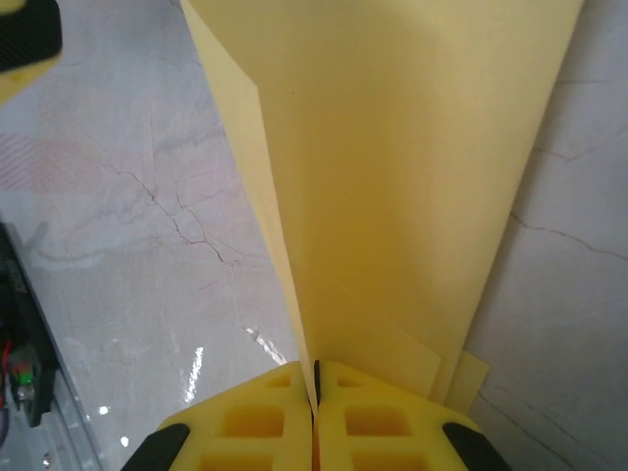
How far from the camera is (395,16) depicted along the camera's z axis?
7.1 centimetres

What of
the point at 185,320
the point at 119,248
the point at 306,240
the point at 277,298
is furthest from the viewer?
the point at 119,248

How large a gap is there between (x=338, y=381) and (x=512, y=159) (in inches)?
2.00

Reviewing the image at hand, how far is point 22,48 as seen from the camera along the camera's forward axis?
0.313ft

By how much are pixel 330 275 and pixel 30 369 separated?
0.297 metres

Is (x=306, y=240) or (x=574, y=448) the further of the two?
(x=306, y=240)

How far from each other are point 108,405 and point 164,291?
0.095m

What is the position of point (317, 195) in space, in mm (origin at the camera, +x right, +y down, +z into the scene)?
(2, -9, 85)

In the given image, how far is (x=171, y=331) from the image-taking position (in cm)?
15.0

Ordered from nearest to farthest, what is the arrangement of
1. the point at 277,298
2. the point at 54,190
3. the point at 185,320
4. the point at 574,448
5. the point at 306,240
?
the point at 574,448, the point at 306,240, the point at 277,298, the point at 185,320, the point at 54,190

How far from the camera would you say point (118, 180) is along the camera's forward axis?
179 mm

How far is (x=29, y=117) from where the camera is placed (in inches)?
11.19

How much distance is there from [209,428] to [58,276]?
0.241m

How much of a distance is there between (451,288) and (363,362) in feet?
0.088

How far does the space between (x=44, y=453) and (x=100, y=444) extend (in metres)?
0.132

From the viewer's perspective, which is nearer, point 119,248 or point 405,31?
point 405,31

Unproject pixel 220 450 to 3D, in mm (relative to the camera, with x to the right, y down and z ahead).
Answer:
(-13, 31, 56)

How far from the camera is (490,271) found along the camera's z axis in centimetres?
6.9

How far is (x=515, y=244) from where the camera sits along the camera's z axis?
66 mm

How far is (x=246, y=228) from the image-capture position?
11.6 cm

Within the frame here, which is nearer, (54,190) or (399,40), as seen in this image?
(399,40)

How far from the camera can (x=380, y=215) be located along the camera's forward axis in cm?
7.7

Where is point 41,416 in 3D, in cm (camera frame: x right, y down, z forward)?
(-20.6, 13.8, 29.3)
